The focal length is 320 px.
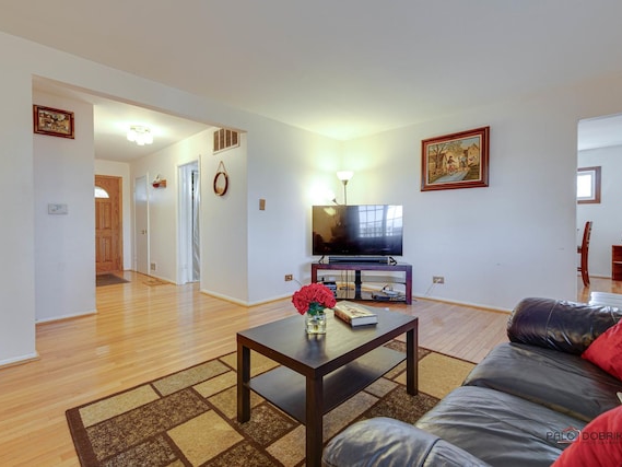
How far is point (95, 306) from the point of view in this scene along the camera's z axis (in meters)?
3.64

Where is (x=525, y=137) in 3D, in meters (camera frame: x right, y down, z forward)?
(2.30, -1.04, 3.50)

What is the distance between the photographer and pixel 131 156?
20.1 ft

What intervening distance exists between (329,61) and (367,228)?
7.21ft

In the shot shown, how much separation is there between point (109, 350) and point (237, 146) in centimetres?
258

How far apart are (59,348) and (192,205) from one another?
311 centimetres

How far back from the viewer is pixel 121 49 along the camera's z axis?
2.41 meters

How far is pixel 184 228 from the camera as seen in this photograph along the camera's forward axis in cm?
520

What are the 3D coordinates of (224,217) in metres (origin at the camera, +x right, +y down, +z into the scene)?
(-1.16, -0.22, 4.22)

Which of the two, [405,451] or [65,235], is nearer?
[405,451]

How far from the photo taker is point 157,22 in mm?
2108

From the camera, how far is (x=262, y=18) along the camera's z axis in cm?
209

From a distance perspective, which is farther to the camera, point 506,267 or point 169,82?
point 506,267

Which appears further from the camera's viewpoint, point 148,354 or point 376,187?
point 376,187

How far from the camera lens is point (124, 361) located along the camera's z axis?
232 cm

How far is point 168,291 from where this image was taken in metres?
4.67

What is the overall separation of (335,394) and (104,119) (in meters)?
4.29

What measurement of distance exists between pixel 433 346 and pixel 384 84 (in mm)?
2424

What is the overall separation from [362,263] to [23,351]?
11.2ft

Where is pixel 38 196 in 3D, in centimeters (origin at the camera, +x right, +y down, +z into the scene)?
(-282, -38, 321)

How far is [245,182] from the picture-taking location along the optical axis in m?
3.86

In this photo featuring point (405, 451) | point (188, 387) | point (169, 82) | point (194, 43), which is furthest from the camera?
point (169, 82)

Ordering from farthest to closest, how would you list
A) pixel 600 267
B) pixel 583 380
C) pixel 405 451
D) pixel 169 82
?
pixel 600 267 > pixel 169 82 > pixel 583 380 > pixel 405 451
